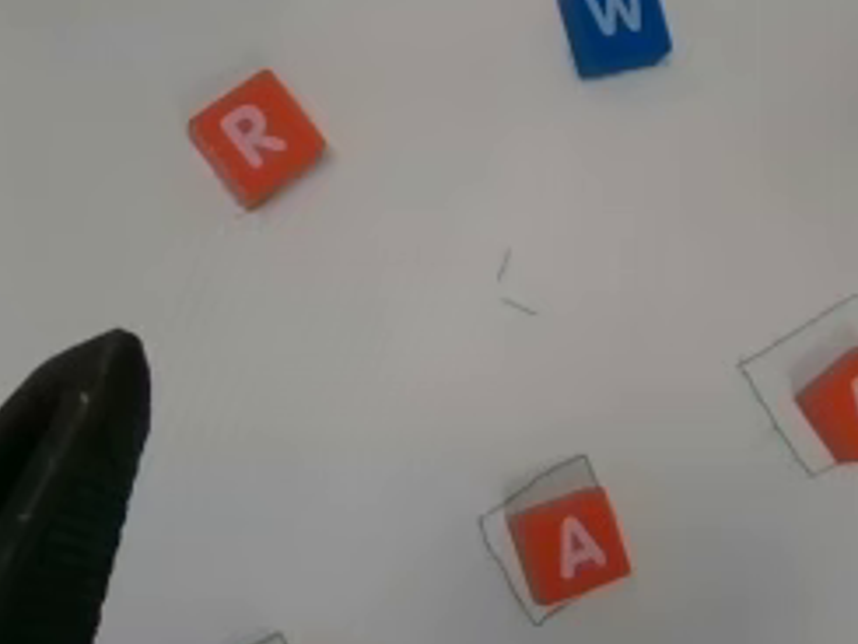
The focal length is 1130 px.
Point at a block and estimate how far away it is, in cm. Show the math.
Location: (260, 141)
Endpoints: (226, 98), (290, 181)
Size in the image = √((290 − 226)² + (181 − 98)²) = 105 px
Actual size ≈ 3.1 cm
Distance from the camera = focal length × actual size / size in the image = 1130 × 3.1 / 105 = 33.4 cm
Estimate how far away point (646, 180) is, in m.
0.386
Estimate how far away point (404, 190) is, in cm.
36.3
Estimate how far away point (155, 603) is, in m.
0.331
